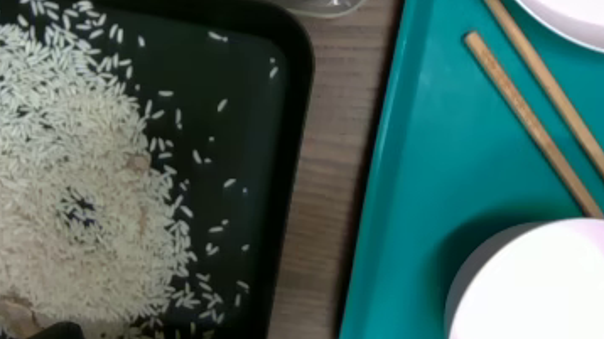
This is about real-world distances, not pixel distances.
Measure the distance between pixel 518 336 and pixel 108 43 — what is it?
254 mm

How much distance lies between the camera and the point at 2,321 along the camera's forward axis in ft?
0.912

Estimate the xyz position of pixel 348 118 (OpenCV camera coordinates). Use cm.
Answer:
(2.4, -2.6, 27.6)

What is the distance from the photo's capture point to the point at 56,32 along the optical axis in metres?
0.265

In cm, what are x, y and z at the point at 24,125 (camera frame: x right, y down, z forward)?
(-12.9, -2.1, 26.8)

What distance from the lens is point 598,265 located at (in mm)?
274

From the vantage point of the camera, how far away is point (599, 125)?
0.278 meters

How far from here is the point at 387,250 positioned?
28.2cm

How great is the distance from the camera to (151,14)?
265mm

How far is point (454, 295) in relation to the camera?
0.268m

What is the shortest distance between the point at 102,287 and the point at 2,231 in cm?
5.2

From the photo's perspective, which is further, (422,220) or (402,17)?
(422,220)

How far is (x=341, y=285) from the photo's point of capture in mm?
286

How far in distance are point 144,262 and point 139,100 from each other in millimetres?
79

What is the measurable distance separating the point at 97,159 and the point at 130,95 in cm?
3.5

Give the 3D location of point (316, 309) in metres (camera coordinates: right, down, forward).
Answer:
(0.008, 0.073, 0.286)

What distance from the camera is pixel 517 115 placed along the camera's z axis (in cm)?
27.5

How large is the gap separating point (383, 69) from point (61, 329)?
0.213 meters

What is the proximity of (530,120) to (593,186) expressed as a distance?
52 millimetres
